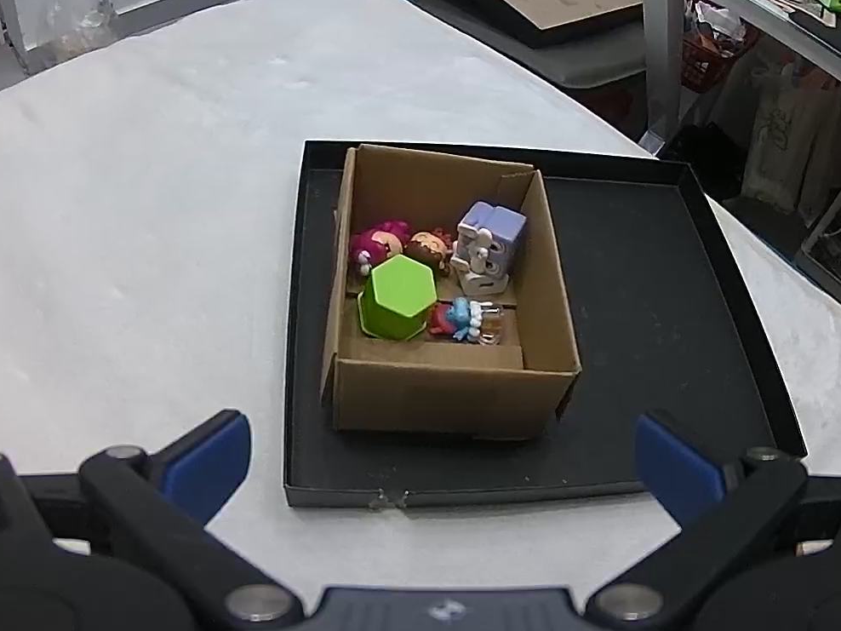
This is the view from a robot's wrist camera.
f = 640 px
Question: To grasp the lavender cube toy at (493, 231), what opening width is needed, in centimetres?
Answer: The estimated width of the lavender cube toy at (493, 231) is 4.5 cm.

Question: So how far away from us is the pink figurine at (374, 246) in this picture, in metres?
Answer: In camera coordinates, the pink figurine at (374, 246) has a depth of 0.476 m.

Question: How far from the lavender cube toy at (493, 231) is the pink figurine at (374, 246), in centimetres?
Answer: Measured in 3D, the distance from the pink figurine at (374, 246) to the lavender cube toy at (493, 231) is 8.9 cm.

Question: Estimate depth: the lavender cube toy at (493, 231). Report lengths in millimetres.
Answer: The lavender cube toy at (493, 231) sits 469 mm from the camera.

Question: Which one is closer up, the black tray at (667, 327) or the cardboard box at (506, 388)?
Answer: When the black tray at (667, 327) and the cardboard box at (506, 388) are compared by distance to the camera, the closer is the cardboard box.

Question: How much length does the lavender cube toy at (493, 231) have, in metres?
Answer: Taking its longest dimension, the lavender cube toy at (493, 231) measures about 0.073 m.

